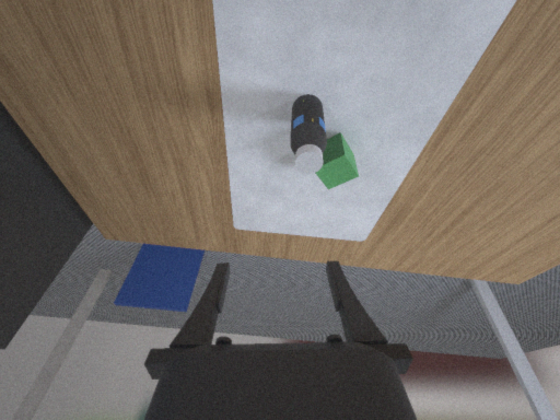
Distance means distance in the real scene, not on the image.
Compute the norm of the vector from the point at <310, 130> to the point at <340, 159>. 8.4 cm
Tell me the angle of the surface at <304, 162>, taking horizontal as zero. 0°
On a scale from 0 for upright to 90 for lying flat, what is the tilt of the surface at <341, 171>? 90°
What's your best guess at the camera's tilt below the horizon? 41°
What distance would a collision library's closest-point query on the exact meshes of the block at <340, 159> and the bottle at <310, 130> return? 3.6 cm
